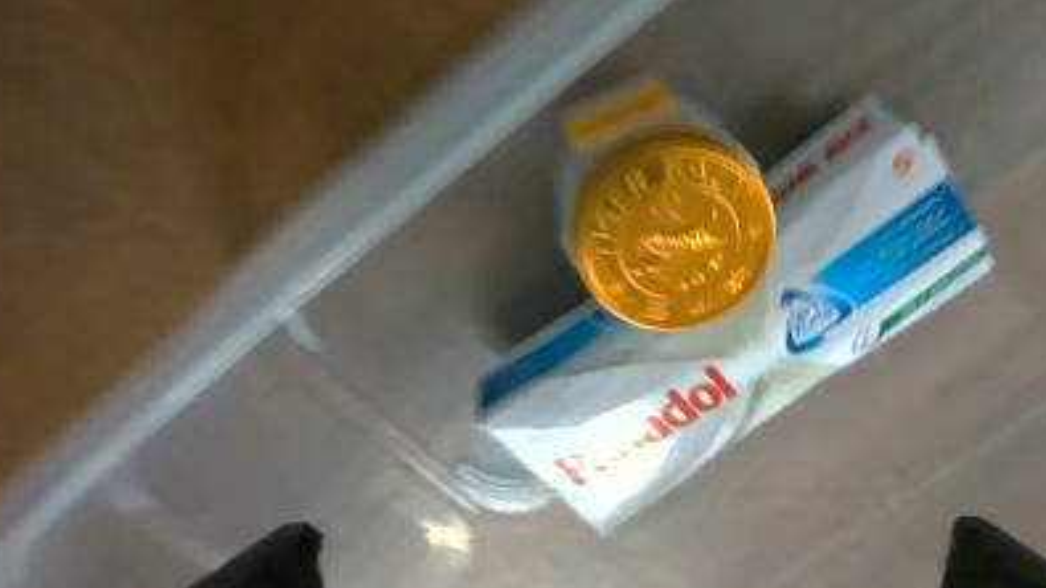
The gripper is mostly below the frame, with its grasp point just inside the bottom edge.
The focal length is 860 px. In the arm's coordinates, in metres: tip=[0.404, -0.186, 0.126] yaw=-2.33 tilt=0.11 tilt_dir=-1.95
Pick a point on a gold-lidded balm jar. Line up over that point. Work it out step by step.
Gold-lidded balm jar: pixel (671, 229)
Spot straight below the gripper: (597, 272)
Error right in the image ≈ 0.014 m
Error up in the image ≈ 0.009 m
Image right, in the arm's axes = (cos(yaw), sin(yaw)) = (cos(-2.33), sin(-2.33)) = (-0.688, -0.725)
Image up, in the arm's axes = (-sin(yaw), cos(yaw)) = (0.725, -0.688)
Move = error right × image right + error up × image up = 0.014 × (-0.688, -0.725) + 0.009 × (0.725, -0.688) = (-0.003, -0.016) m
Goal = tip + move = (0.404, -0.186) + (-0.003, -0.016) = (0.401, -0.202) m
Distance to move = √((-0.003)² + (-0.016)²) = 0.016 m
Lined up already (within 0.02 m)? 0.016 < 0.02, so yes
